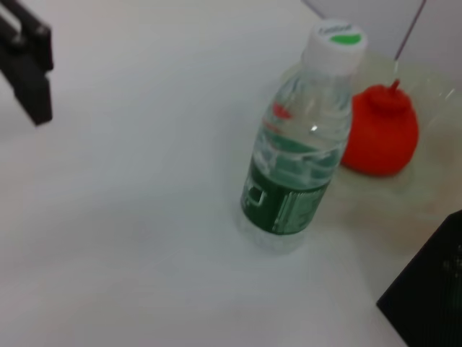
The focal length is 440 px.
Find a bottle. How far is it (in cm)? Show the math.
Pixel: (302, 136)
Endpoints: (263, 119), (344, 148)
Size in the image = √((344 − 263)² + (148 − 119)²) = 86 px
Real size ≈ 5.5 cm
Depth = focal length × real size / size in the image = 440 × 5.5 / 86 = 28.1 cm
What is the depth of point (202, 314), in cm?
30.9
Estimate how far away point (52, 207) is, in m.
0.350
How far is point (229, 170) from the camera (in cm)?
40.7
